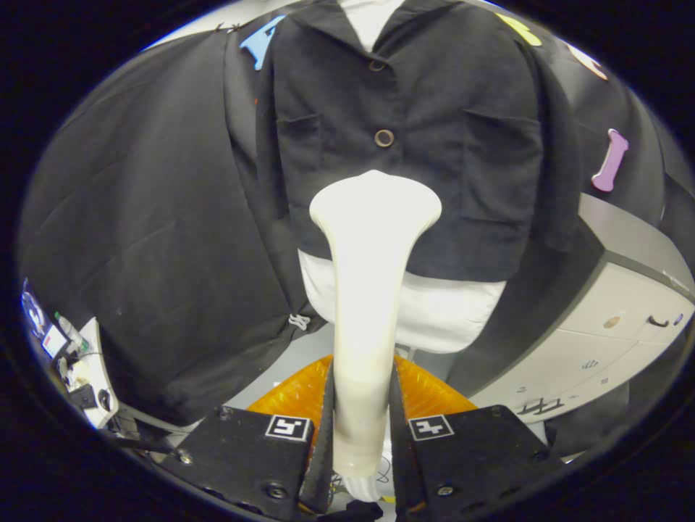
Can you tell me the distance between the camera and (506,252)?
9.27 inches

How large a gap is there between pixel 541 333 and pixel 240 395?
143.7cm

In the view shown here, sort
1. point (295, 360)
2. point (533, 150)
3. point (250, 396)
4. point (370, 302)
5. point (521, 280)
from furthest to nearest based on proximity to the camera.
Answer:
point (295, 360) → point (250, 396) → point (521, 280) → point (533, 150) → point (370, 302)

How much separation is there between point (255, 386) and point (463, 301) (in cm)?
131.3

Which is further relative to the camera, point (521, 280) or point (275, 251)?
point (275, 251)

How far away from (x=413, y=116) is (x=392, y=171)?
0.085m

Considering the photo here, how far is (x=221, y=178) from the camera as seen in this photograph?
763mm

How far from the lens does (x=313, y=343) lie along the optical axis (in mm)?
1394

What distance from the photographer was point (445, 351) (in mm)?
352

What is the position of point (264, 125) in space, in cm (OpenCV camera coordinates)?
(-14.1, -25.2, 30.1)

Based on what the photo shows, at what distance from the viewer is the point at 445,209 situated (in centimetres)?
24.6

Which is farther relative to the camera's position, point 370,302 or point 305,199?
point 305,199

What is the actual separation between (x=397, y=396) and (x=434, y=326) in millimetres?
265

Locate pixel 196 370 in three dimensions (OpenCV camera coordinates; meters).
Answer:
(-0.841, 0.671, 0.923)

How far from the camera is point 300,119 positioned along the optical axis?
10.38 inches

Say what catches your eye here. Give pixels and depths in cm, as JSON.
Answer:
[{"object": "pale mannequin torso", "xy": [445, 311], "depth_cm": 30.5}]

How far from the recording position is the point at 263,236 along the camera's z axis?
1.117m

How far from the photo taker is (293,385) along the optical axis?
0.330 ft
